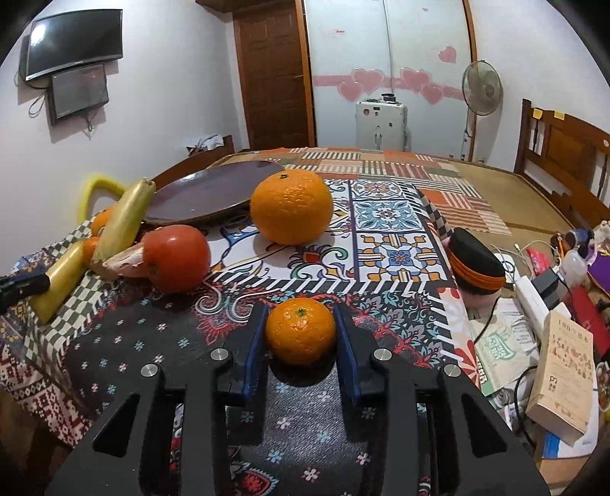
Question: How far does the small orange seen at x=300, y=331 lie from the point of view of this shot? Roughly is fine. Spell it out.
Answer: ten centimetres

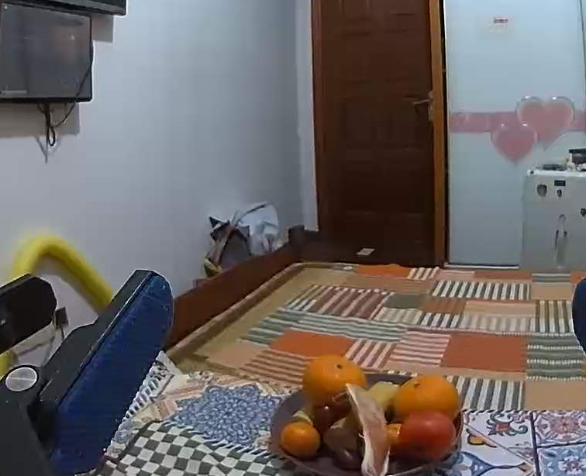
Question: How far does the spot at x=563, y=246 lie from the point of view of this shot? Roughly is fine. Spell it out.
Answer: one hundred seventy-three centimetres

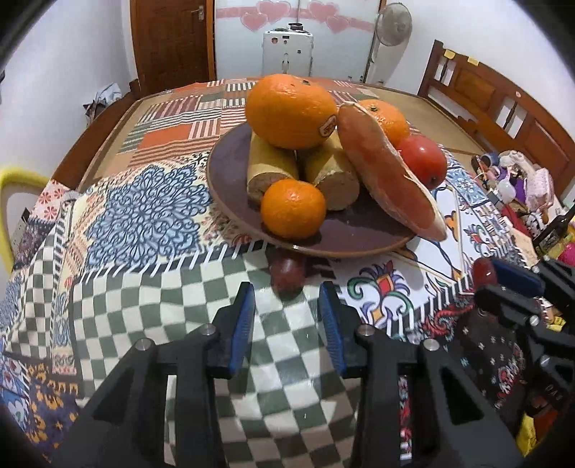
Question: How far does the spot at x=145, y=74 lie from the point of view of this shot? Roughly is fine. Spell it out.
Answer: one hundred sixty-one centimetres

